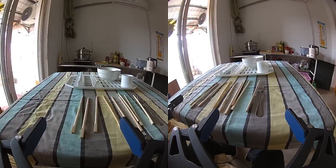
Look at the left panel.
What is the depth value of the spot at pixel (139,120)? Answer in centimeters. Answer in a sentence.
The spot at pixel (139,120) appears at a camera distance of 20.7 centimeters.

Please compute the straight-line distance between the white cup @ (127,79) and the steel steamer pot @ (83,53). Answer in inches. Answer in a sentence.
The distance from the white cup @ (127,79) to the steel steamer pot @ (83,53) is 50.3 inches.

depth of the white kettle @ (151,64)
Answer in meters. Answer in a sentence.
The z-distance from the camera to the white kettle @ (151,64) is 1.240 meters.

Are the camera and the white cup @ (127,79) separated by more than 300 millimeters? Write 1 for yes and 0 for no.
1

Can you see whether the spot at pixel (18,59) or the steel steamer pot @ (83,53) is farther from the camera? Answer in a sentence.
Of the spot at pixel (18,59) and the steel steamer pot @ (83,53), the one sitting further away is the spot at pixel (18,59).

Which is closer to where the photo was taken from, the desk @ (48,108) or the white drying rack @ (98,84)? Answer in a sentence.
The nearer to the camera, of the desk @ (48,108) and the white drying rack @ (98,84), is the desk.

